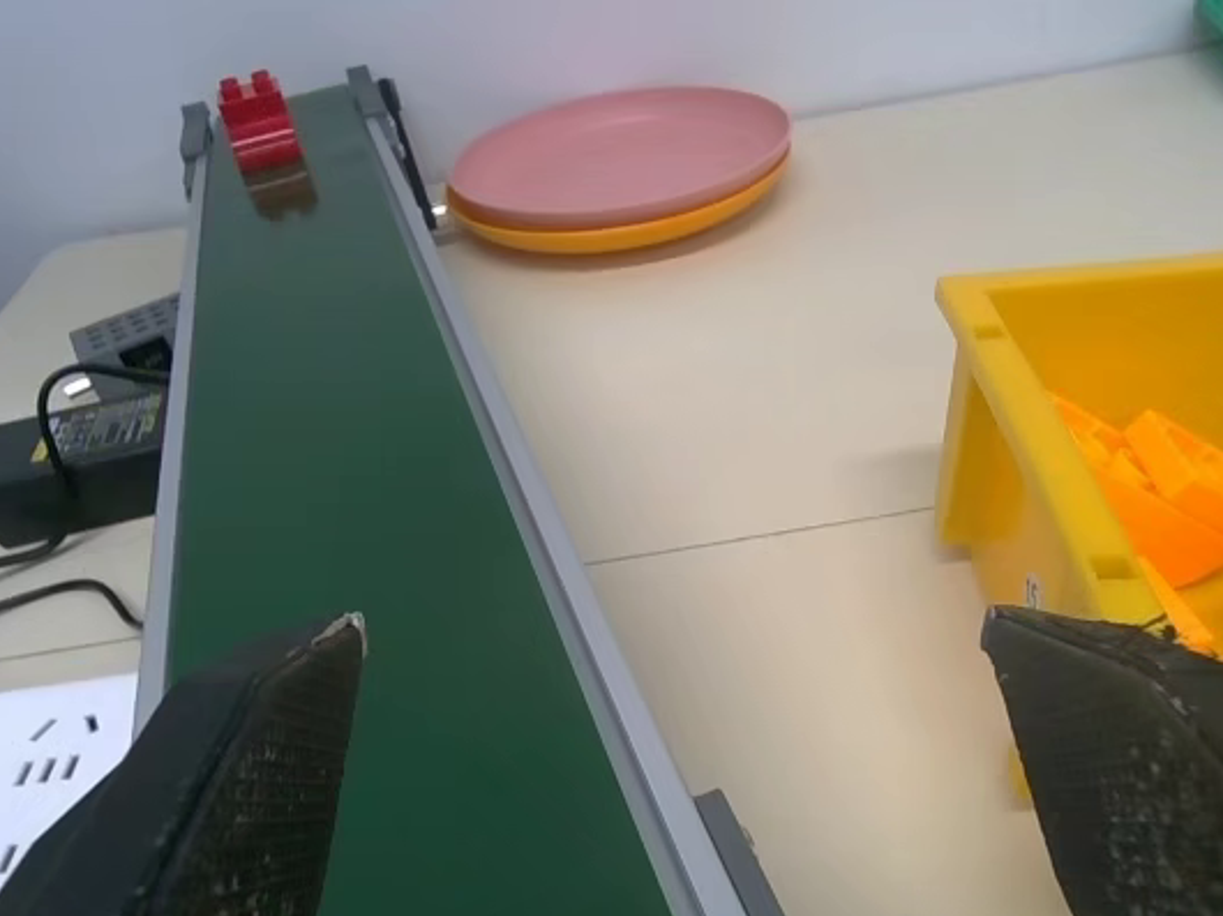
camera fixed. does the small red plastic toy brick near 257,114 move left or right to get centred horizontally? -> right
Is the small red plastic toy brick near 257,114 narrow enough for gripper fingers that max out at 1 cm? Yes or no? -> No.
